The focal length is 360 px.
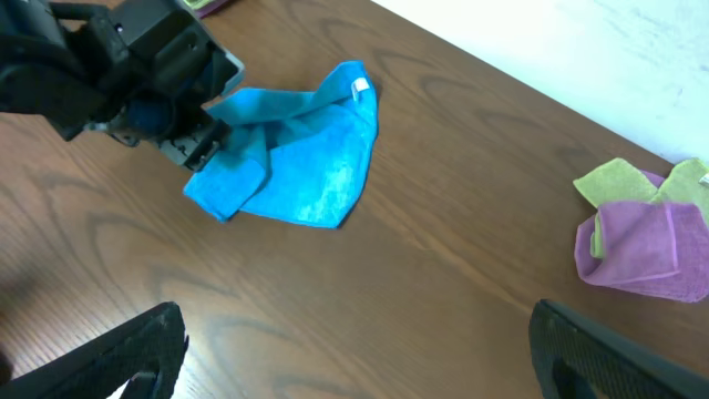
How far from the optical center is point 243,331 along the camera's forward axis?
0.412m

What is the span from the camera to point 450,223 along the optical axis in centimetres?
48.3

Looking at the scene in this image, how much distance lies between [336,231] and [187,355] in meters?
0.221

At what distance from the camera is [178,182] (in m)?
0.482

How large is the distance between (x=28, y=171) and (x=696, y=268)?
0.860 metres

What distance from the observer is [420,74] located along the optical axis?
584 millimetres

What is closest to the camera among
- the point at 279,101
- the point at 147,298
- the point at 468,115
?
the point at 147,298

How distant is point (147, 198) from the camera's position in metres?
0.470

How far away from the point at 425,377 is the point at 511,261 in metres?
0.184

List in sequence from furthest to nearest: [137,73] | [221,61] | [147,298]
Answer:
[147,298] > [221,61] > [137,73]

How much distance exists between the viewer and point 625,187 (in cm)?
48.7

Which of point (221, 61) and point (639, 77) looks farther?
point (639, 77)

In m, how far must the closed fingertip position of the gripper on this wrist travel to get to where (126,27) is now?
0.280

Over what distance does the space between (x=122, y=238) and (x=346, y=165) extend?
0.982 ft

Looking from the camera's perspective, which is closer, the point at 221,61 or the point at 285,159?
the point at 221,61

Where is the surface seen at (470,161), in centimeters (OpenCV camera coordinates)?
(17.4, -5.3, 52.4)

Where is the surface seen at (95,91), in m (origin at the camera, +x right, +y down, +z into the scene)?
(-0.184, -0.077, 0.257)

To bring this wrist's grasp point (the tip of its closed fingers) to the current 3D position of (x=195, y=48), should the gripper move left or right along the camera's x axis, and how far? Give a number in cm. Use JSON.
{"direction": "left", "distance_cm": 12.6}

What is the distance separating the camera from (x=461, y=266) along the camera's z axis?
459 mm

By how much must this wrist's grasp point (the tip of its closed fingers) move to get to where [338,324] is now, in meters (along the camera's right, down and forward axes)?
(-0.015, 0.113, 0.327)

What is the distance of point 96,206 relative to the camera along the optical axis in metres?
0.462

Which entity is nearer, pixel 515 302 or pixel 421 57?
pixel 515 302

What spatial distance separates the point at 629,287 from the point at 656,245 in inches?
2.37

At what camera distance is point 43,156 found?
1.593 feet

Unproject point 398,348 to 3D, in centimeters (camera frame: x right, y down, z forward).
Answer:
(5.4, 17.4, 41.5)

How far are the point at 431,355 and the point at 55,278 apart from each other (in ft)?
1.484

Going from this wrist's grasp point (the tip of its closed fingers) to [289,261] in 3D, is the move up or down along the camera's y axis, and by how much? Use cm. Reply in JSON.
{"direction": "down", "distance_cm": 4.4}
